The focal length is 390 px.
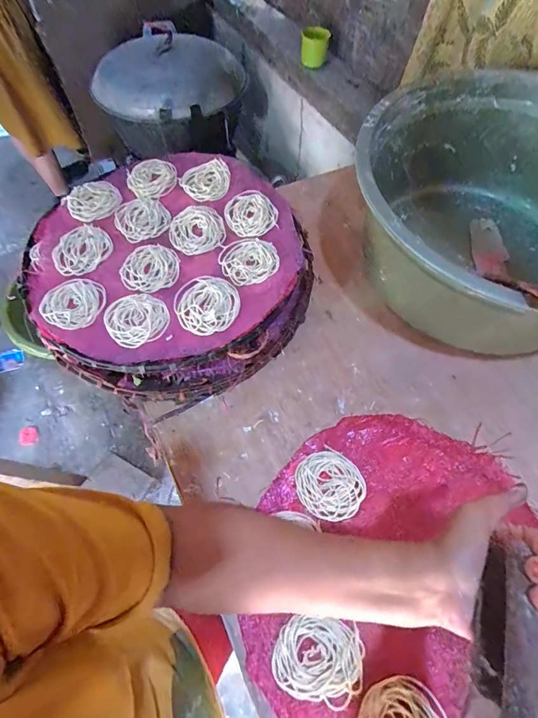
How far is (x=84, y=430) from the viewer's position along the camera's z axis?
1536 millimetres

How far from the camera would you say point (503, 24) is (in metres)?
0.595

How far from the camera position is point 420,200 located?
2.202 ft

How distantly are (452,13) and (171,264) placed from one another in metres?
0.686

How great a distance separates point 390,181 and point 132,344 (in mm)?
489

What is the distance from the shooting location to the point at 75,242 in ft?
1.734

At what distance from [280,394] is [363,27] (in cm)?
105.9

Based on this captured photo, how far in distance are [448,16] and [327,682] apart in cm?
99.9

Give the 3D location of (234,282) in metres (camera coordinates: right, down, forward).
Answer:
(-0.044, -0.097, 0.494)

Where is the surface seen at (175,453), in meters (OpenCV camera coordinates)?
(-0.114, 0.114, 0.471)

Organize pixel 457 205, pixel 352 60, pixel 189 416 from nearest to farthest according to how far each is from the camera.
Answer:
pixel 189 416 → pixel 457 205 → pixel 352 60

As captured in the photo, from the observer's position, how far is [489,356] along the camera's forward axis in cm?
54.7

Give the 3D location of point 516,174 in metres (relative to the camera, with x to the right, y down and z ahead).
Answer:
(0.412, -0.308, 0.648)

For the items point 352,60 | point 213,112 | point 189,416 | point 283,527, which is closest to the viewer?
point 283,527

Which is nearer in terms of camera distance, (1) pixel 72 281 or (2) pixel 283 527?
(2) pixel 283 527

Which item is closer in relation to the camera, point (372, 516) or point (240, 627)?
point (240, 627)

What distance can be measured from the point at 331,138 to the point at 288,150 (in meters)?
0.171

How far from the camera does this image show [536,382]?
21.41 inches

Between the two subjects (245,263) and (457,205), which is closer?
(245,263)

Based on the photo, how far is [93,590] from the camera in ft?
0.830

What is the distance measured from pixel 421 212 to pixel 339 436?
434mm

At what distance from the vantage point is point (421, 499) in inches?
17.31

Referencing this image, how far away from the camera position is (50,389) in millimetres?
1620
